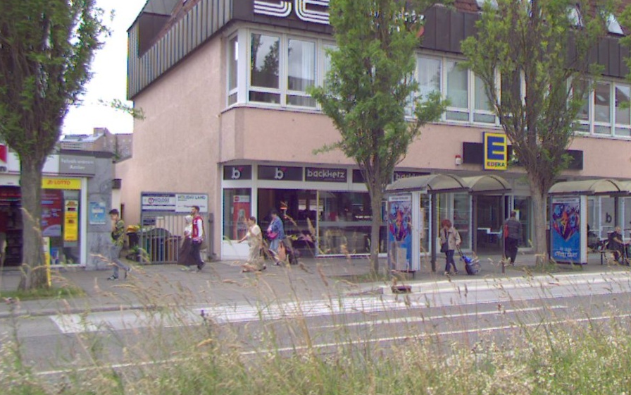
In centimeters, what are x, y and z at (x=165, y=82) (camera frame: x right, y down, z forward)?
(-612, -457, 2923)

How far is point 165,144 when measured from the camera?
29389 millimetres

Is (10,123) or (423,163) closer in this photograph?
(10,123)

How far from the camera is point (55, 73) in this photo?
48.1 feet

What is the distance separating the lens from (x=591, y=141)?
1101 inches

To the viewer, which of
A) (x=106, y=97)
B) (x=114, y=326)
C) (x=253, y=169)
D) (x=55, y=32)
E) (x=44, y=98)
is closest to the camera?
(x=114, y=326)

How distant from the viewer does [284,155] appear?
22.9 m

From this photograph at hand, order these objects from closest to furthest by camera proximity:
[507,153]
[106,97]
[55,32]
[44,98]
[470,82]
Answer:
1. [55,32]
2. [44,98]
3. [106,97]
4. [507,153]
5. [470,82]

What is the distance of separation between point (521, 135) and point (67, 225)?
13170mm

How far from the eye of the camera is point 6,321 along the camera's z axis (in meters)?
10.6

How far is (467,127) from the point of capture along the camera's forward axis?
83.0ft

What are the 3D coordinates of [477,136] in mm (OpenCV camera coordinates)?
(6001, -2178, 25347)

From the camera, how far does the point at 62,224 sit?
19689mm

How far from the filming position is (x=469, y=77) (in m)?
25.5

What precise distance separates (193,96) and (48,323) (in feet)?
52.6

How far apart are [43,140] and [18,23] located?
2.28 metres

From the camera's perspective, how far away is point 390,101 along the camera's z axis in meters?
16.8

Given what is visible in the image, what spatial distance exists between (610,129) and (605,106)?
98cm

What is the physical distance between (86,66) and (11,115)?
180cm

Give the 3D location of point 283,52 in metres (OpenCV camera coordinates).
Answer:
(-0.99, -4.44, 22.28)

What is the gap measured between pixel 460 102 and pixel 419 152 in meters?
2.67

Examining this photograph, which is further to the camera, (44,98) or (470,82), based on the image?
(470,82)

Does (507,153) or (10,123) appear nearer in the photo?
(10,123)
